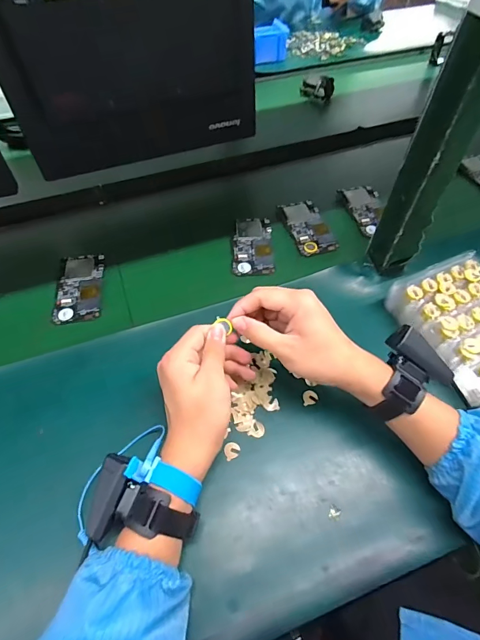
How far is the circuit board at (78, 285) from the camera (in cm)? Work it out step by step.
Edges: (81, 255), (74, 322)
Real span ≈ 10.0 cm
Span in pixels = √((81 - 74)² + (322 - 255)²) = 67 px
Focal length ≈ 370 px
Depth = focal length × real span / span in pixels = 370 × 10.0 / 67 = 55.2 cm
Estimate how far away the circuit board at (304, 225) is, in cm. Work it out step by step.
Edges: (294, 203), (321, 253)
Real span ≈ 9.6 cm
Span in pixels = √((321 - 294)² + (253 - 203)²) = 57 px
Depth = focal length × real span / span in pixels = 370 × 9.6 / 57 = 62.3 cm
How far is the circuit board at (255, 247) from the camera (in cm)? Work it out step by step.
Edges: (253, 218), (253, 275)
Real span ≈ 9.2 cm
Span in pixels = 275 - 218 = 57 px
Depth = focal length × real span / span in pixels = 370 × 9.2 / 57 = 59.7 cm
